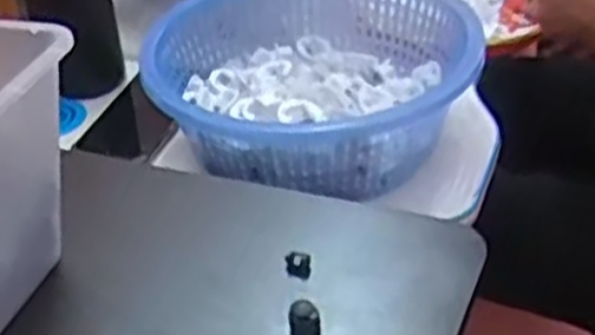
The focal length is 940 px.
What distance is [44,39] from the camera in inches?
20.52

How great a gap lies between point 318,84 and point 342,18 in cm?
16.1

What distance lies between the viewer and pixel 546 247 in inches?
46.60

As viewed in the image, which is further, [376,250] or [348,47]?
[348,47]

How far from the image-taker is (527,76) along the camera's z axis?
101.5 centimetres

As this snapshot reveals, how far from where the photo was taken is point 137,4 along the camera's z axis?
3.370ft

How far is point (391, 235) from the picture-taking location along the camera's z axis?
1.877 feet

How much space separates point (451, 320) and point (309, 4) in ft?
1.46

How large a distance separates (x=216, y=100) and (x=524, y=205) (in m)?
0.56

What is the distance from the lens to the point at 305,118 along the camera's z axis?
694 millimetres

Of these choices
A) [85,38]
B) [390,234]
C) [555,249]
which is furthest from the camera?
[555,249]

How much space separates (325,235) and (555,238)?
2.210 feet

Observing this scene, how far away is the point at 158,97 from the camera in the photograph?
2.360ft

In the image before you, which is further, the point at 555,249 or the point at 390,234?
the point at 555,249

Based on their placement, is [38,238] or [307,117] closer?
[38,238]

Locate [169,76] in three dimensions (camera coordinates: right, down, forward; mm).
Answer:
(-102, -73, 744)

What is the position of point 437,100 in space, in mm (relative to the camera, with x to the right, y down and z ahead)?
(109, -52, 743)

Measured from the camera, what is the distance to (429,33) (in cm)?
85.5

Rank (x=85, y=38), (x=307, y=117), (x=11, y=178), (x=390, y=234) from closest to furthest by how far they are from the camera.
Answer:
(x=11, y=178), (x=390, y=234), (x=307, y=117), (x=85, y=38)

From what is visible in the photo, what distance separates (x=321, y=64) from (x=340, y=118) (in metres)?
0.17

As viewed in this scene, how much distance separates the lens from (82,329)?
20.99 inches

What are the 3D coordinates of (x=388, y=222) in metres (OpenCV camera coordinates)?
(0.057, 0.034, 0.587)

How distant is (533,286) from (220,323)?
76.6cm
